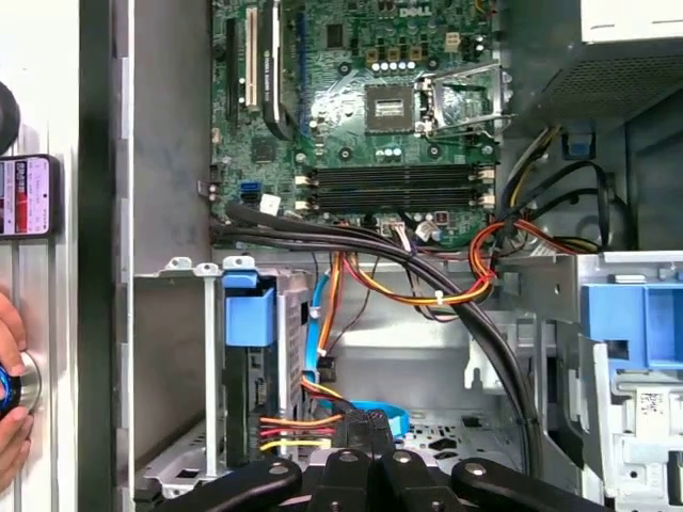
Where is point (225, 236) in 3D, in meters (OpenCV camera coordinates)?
(-0.087, -0.018, 0.318)

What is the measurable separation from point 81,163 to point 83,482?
0.165m

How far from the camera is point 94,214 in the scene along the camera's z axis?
217mm

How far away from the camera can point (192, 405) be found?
0.331 m

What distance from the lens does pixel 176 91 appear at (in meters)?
0.320

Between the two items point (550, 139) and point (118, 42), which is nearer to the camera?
point (118, 42)

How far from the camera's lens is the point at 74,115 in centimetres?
40.9

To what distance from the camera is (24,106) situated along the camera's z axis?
41.4cm

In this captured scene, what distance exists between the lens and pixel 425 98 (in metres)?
0.353

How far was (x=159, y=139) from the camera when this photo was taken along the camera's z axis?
29.6 cm

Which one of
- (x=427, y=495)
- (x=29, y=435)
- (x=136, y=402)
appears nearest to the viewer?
(x=427, y=495)

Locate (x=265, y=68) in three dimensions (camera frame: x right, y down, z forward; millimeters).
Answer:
(-55, -137, 299)

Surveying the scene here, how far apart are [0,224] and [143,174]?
23.6 centimetres

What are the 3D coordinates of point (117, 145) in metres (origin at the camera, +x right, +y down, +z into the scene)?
(-0.118, -0.061, 0.220)

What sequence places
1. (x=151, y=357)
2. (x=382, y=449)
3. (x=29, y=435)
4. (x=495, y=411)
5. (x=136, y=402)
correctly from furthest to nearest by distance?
(x=29, y=435)
(x=495, y=411)
(x=151, y=357)
(x=136, y=402)
(x=382, y=449)

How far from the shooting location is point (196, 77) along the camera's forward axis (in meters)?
0.352

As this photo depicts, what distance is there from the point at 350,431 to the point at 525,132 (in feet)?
0.962

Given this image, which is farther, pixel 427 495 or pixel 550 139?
pixel 550 139

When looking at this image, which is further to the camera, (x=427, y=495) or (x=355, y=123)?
(x=355, y=123)

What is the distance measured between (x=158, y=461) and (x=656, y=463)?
26.1cm

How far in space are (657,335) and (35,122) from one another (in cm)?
52.7

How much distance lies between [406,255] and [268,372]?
0.406 ft

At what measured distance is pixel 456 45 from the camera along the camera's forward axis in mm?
342
